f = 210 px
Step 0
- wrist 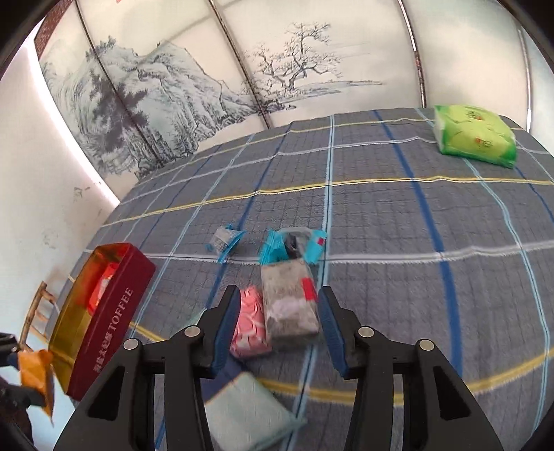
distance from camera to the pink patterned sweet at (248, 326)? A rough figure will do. around 13 cm
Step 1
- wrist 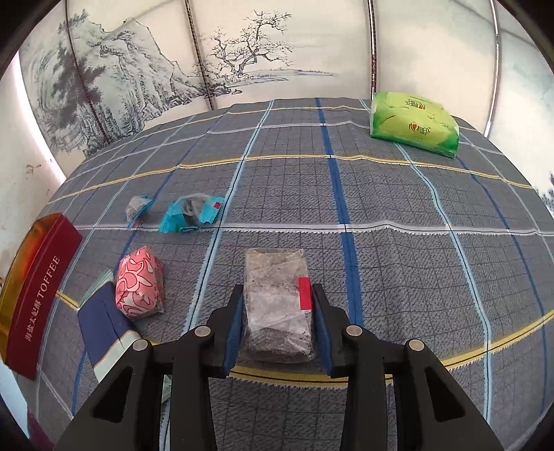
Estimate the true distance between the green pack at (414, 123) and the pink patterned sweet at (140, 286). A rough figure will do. around 34 cm
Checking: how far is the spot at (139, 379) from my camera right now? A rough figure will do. around 5 cm
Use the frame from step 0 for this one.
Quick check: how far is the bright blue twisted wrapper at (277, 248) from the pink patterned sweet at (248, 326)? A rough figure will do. around 7 cm
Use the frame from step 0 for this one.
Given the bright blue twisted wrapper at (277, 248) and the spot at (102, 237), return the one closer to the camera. the bright blue twisted wrapper at (277, 248)
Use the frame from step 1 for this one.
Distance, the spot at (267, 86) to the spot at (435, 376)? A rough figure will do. around 67 cm
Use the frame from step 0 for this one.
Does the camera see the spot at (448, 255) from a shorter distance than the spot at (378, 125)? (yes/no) yes
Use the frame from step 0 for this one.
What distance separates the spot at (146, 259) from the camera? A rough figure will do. around 25 cm
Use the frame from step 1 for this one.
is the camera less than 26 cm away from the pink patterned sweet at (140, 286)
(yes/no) yes
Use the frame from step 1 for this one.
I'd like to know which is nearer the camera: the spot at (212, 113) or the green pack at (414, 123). the green pack at (414, 123)
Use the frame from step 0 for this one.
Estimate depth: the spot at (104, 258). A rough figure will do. around 31 cm
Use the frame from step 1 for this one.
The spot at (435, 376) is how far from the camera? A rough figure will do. around 5 cm
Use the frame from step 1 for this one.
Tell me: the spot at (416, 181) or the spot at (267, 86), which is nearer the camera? the spot at (416, 181)
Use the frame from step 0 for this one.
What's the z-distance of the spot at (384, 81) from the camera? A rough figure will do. around 41 cm
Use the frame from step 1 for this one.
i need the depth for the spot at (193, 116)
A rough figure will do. around 46 cm
